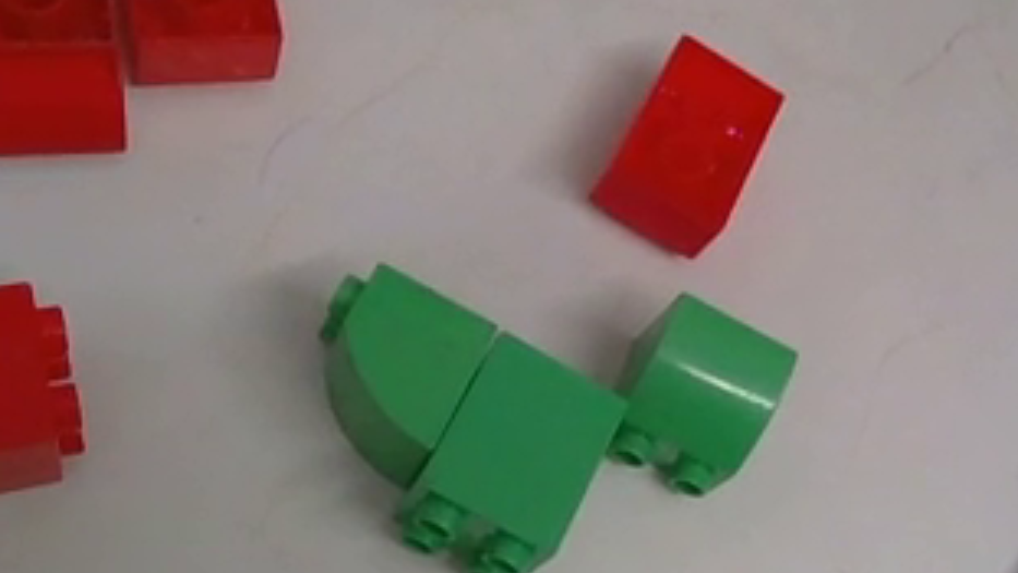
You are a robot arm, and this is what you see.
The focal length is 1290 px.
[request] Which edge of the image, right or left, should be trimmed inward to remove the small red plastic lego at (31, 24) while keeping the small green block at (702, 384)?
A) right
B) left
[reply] B
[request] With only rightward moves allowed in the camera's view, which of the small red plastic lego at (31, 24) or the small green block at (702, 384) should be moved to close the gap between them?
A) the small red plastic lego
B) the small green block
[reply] A
